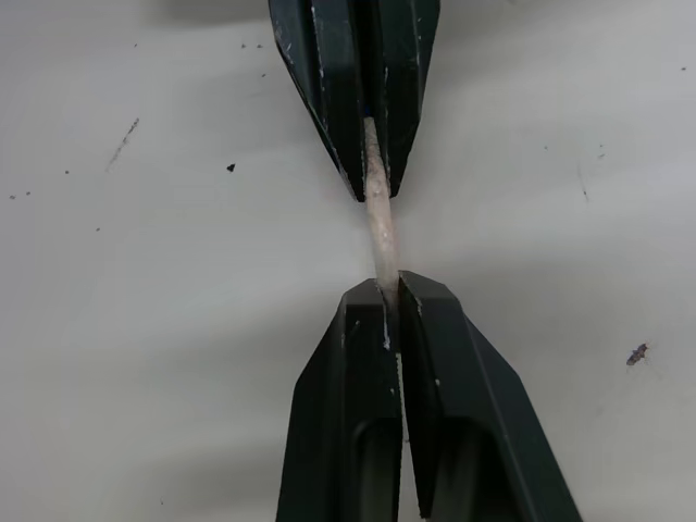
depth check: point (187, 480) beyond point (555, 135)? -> Nope
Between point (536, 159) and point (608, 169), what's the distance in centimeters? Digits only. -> 2.1
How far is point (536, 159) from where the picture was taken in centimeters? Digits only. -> 11.8
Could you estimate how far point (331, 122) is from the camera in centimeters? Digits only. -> 8.5
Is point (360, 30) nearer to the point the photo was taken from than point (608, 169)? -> Yep
